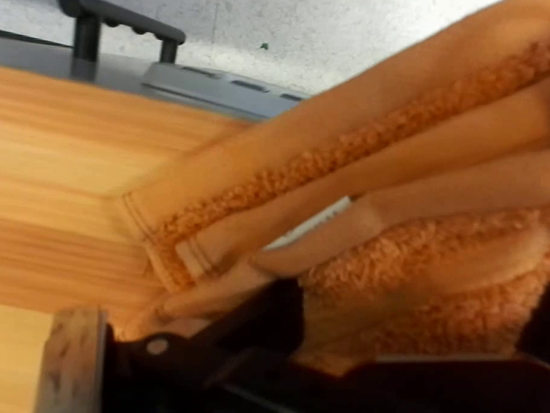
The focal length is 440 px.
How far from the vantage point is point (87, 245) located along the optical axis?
14.6 centimetres

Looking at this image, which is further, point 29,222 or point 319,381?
point 29,222

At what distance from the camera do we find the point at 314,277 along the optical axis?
12.4 centimetres

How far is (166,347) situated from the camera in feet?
0.32

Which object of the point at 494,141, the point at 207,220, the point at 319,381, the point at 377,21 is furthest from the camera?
the point at 377,21

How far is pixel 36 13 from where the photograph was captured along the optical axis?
703 mm

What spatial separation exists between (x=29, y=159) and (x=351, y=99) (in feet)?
0.32

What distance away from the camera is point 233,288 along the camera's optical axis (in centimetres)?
12.9

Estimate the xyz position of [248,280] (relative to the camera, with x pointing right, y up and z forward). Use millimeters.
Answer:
(-7, -21, 128)

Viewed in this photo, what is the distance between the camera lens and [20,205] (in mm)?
145

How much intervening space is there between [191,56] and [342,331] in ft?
2.11

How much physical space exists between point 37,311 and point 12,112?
64 mm

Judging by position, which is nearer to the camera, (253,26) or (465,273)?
(465,273)

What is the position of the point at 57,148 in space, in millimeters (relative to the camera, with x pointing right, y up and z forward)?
(-64, 17, 139)

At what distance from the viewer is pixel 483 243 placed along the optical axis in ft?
0.37

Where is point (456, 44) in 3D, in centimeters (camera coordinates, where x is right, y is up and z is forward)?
(4.7, 4.2, 11.0)

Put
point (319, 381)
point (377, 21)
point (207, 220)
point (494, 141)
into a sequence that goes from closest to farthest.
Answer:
point (319, 381) → point (494, 141) → point (207, 220) → point (377, 21)

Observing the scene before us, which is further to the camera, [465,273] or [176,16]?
[176,16]

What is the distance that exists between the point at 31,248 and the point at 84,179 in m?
0.03

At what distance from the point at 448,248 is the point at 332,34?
0.61 m

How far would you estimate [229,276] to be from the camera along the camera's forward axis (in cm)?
13.1

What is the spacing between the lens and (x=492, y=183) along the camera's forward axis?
0.11 metres
